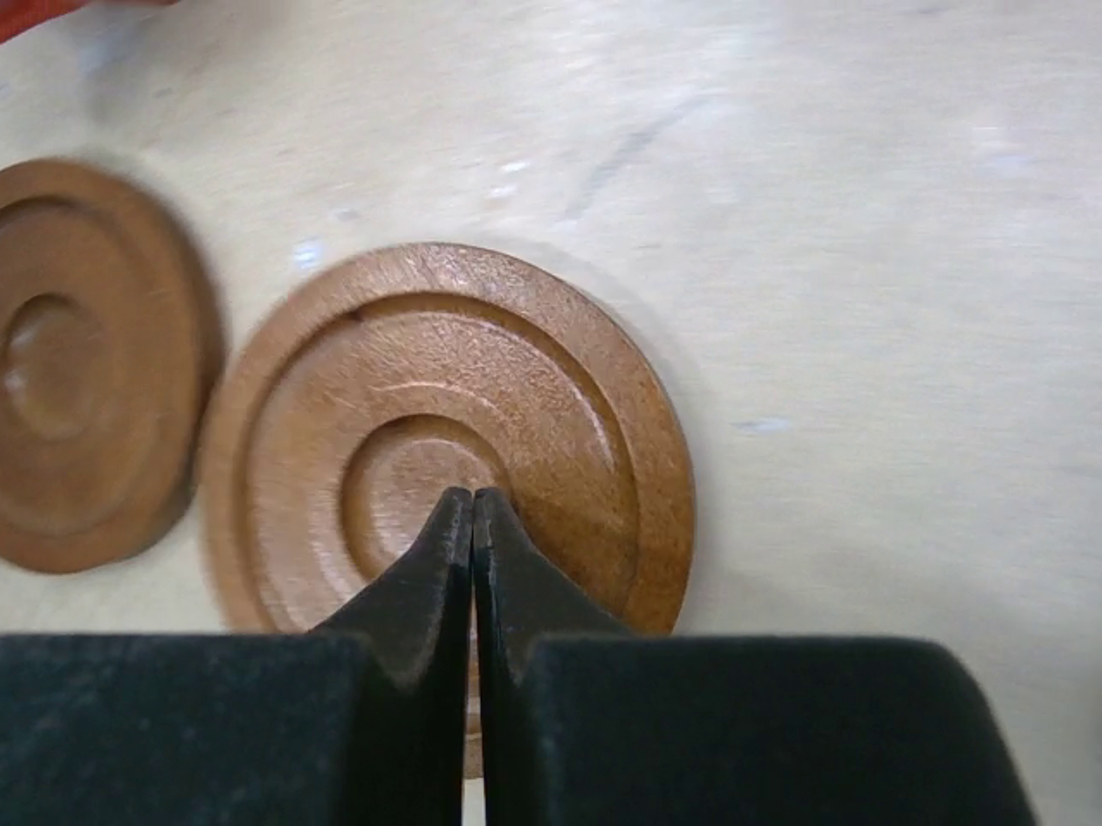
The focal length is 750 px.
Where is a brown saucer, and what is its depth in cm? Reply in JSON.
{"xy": [62, 314], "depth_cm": 19.9}
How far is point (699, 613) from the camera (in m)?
0.146
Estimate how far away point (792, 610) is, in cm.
14.0
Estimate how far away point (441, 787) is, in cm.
6.1
